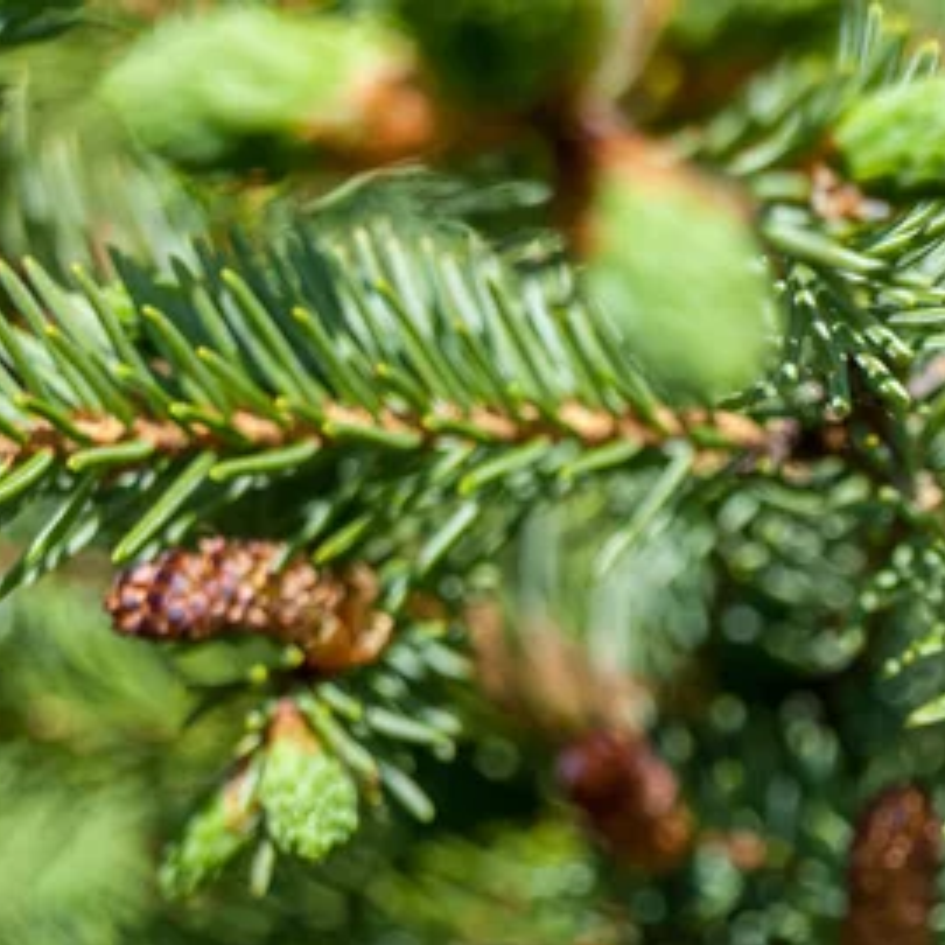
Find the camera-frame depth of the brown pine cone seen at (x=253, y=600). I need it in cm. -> ~24.2 cm
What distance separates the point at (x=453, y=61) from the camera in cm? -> ~18.2 cm
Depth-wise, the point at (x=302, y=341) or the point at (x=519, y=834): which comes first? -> the point at (x=302, y=341)
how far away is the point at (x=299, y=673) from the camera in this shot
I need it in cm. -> ~25.5 cm
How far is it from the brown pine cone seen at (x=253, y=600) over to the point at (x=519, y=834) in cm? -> ~8.5 cm
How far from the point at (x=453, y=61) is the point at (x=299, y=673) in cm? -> ~8.4 cm
